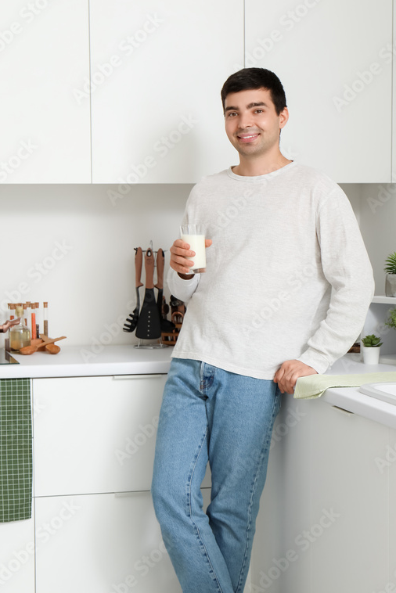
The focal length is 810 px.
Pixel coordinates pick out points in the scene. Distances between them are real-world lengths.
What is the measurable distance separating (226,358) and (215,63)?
42.0 inches

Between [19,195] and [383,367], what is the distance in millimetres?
1390

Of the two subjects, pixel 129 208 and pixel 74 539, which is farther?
pixel 129 208

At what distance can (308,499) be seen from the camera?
6.83 ft

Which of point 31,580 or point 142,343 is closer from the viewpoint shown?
point 31,580

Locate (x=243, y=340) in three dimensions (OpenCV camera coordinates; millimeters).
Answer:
(116, 114, 2090)

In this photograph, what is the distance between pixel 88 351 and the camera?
8.92 feet

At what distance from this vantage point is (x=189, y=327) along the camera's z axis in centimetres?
221

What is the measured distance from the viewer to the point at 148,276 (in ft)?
9.30

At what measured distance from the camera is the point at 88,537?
241cm

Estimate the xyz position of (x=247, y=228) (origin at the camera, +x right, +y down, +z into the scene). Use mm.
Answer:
(131, -178, 2140)

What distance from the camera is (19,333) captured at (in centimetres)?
267

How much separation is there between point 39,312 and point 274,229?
111cm

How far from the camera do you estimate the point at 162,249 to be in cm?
296

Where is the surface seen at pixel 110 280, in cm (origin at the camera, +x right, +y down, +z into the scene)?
(-32, -6, 295)

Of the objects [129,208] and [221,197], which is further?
[129,208]

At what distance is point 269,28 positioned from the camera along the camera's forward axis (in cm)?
266

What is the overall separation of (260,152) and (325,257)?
13.2 inches

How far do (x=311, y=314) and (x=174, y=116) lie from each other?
874 mm

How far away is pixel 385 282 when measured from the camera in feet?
8.90

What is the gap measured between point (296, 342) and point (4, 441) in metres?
0.90
